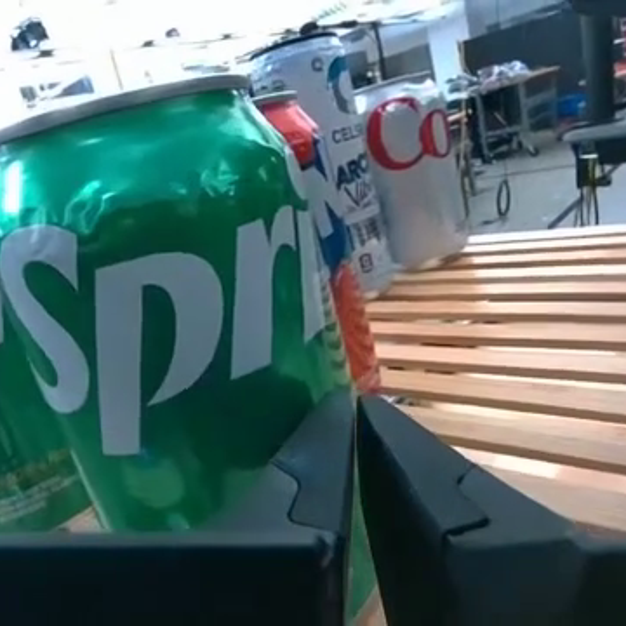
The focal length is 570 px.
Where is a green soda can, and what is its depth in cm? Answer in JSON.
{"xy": [152, 233], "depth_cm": 9.0}
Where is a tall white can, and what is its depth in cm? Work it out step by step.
Location: (404, 106)
Edge pixels: (396, 80), (437, 260)
Size in the image = √((437 − 396)² + (260 − 80)²) = 185 px
Physical size ≈ 11.7 cm
Depth = focal length × physical size / size in the image = 570 × 11.7 / 185 = 36.0 cm
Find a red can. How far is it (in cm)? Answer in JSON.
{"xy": [280, 106], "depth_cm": 18.6}
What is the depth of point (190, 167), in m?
0.092
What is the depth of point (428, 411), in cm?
21.3
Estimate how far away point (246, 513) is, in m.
0.062
